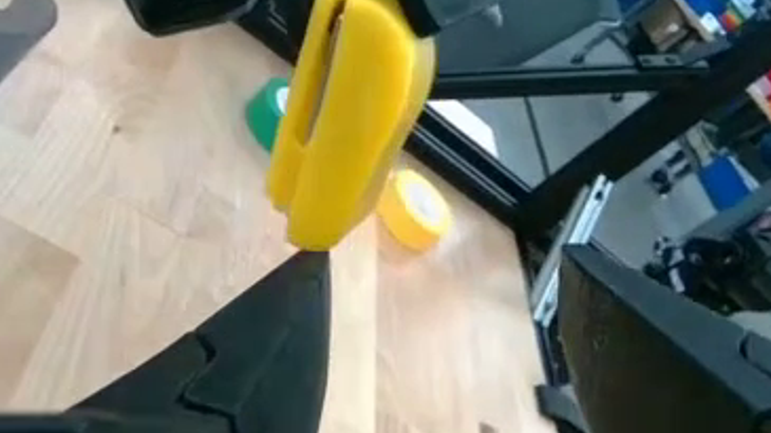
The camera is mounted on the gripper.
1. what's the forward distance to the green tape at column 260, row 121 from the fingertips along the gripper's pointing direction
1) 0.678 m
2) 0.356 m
2
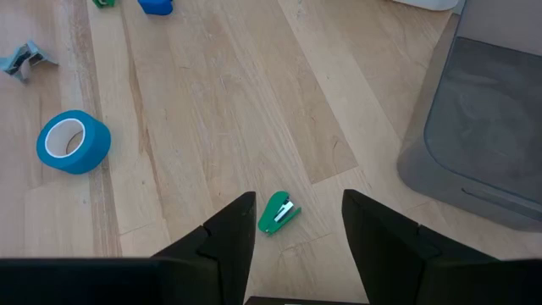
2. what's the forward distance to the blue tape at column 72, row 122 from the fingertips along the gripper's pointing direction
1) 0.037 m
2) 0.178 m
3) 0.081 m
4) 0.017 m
2
